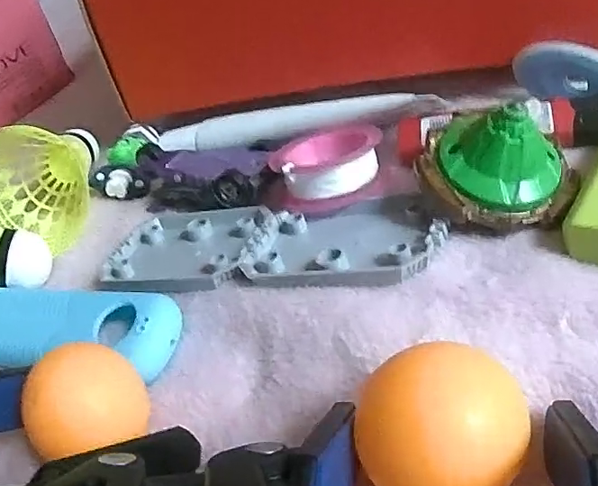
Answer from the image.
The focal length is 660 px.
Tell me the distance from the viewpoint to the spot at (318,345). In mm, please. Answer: approx. 201 millimeters
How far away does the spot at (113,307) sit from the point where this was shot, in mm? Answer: approx. 233 millimeters
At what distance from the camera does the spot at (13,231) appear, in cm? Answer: approx. 28.4 centimeters
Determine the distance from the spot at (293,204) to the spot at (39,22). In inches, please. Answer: approx. 12.6 inches
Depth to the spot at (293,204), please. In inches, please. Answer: approx. 10.0 inches
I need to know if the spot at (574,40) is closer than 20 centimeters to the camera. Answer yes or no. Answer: no
